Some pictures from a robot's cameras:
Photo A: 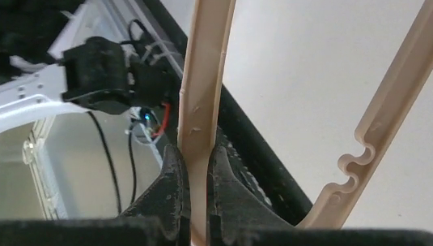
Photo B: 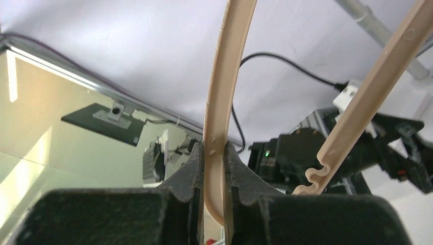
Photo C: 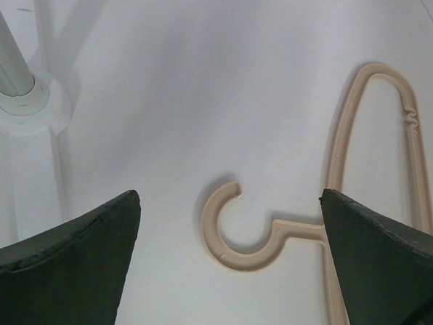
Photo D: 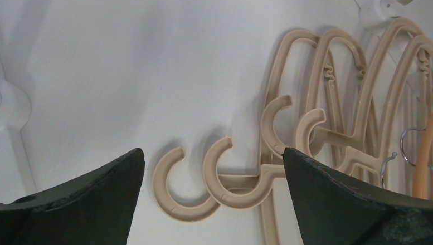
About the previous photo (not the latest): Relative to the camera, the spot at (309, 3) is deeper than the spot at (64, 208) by 5.2 in.
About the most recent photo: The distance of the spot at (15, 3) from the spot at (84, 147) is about 7.4 in.
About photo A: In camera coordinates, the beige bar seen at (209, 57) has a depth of 5.3 in.
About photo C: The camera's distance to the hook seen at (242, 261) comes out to 10.3 in.
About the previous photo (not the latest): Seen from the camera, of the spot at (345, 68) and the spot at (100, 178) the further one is the spot at (345, 68).
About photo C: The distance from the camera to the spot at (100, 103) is 11.2 in.
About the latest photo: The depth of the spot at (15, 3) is 10.7 in.
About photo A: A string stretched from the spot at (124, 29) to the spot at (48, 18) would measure 13.4 in.
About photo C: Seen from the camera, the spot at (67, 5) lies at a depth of 12.3 in.
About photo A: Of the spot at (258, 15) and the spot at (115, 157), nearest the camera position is the spot at (258, 15).
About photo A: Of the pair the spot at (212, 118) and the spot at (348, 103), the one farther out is the spot at (348, 103).
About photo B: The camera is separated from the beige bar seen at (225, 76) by 4.9 in.
